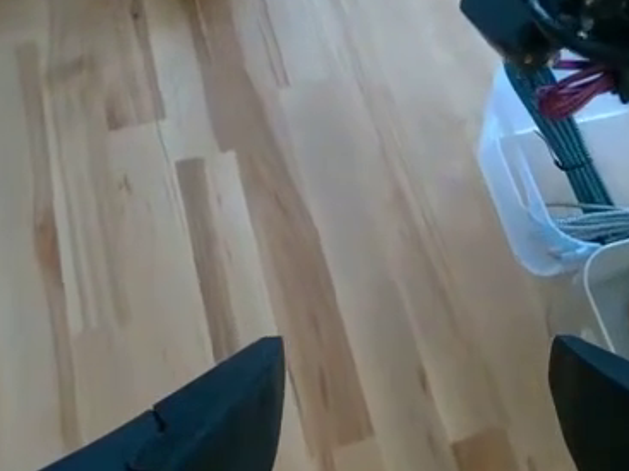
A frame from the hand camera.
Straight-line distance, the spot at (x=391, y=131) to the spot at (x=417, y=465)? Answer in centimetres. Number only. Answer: 25.0
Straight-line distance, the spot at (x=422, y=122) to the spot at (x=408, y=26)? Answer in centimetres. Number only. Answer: 9.9
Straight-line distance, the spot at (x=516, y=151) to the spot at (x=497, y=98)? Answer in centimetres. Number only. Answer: 5.2
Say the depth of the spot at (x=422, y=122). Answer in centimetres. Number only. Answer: 44.4
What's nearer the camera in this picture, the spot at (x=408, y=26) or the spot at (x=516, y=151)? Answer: spot at (x=516, y=151)
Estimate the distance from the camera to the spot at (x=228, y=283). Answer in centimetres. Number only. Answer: 39.4
